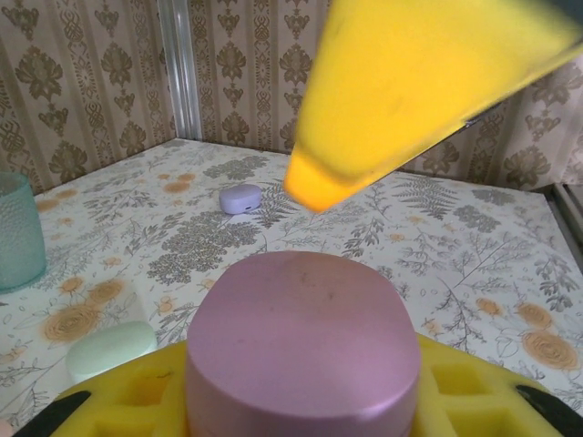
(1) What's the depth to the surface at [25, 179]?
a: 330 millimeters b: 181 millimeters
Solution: a
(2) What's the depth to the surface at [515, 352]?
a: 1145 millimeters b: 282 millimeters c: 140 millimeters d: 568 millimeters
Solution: b
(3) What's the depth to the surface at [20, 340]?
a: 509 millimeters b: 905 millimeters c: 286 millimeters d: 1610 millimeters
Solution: c
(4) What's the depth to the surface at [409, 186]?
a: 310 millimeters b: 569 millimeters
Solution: b
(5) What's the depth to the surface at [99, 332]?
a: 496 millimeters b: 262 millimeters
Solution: b
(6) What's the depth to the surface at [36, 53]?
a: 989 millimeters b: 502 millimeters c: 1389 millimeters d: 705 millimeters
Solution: b
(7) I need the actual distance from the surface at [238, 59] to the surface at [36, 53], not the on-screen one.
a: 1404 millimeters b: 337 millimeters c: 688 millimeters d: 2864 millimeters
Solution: b
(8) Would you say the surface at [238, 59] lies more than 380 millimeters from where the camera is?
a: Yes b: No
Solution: a
